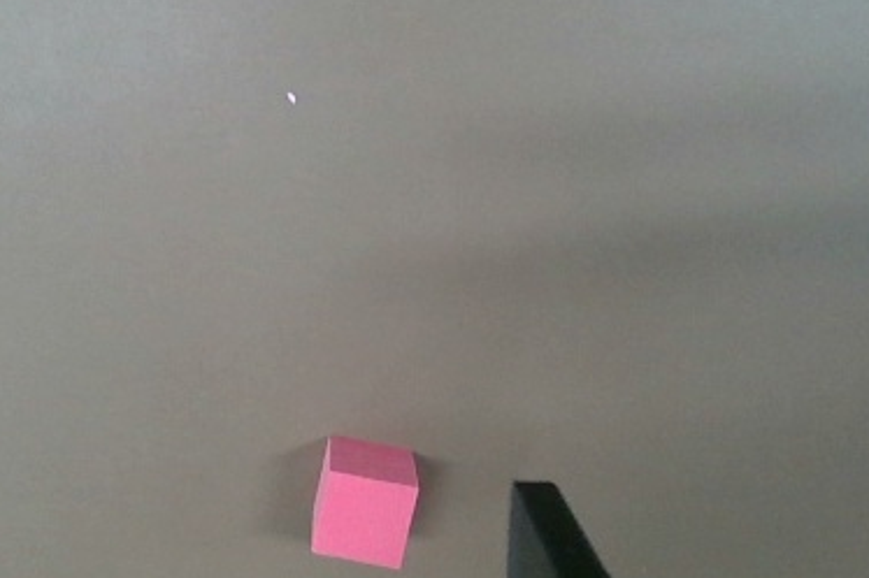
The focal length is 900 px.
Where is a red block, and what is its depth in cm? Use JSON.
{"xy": [363, 502], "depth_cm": 59.3}
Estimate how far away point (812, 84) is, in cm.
60.4
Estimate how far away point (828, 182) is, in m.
0.613
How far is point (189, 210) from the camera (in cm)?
62.4
